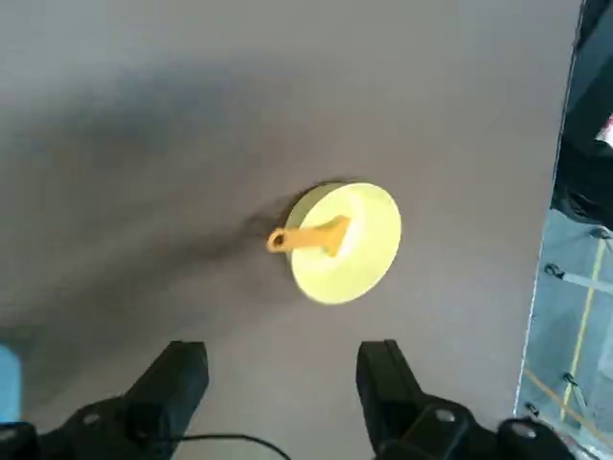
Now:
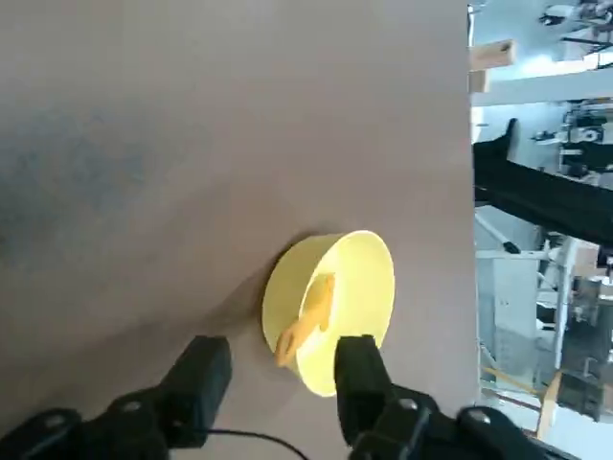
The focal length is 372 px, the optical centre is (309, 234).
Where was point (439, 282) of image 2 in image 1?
[478, 269]
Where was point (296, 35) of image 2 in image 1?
[355, 23]
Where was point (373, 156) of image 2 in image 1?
[417, 133]
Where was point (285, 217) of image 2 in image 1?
[317, 162]
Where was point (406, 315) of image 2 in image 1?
[428, 285]
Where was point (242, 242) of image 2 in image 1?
[277, 172]
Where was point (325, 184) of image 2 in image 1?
[360, 146]
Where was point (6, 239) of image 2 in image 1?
[133, 128]
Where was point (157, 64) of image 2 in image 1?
[237, 37]
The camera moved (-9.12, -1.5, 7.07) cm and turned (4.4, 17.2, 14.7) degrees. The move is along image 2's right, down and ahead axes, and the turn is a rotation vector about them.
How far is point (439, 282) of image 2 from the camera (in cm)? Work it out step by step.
Same point in image 1: (478, 269)
Lens distortion: small
Without the rotation = (478, 269) rotated by (-4.4, -17.2, -14.7) degrees = (364, 267)
Shift in x = 364 - 439 = -75 px
Pixels from centre = 364 - 309 = 55 px
Depth = (focal length * move right - pixels from centre * move ahead) / shift = (372 * (-9.12) - 55 * 7.07) / (-75) = (-3392.64 - 388.85) / (-75) = -3781.49 / (-75) = 50.4 cm
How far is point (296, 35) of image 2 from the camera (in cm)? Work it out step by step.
Same point in image 1: (355, 23)
Lens distortion: small
Without the rotation = (355, 23) rotated by (-4.4, -17.2, -14.7) degrees = (193, 63)
Shift in x = 193 - 296 = -103 px
Pixels from centre = 193 - 309 = -116 px
Depth = (focal length * move right - pixels from centre * move ahead) / shift = (372 * (-9.12) - (-116) * 7.07) / (-103) = (-3392.64 - (-820.12)) / (-103) = -2572.52 / (-103) = 25.0 cm
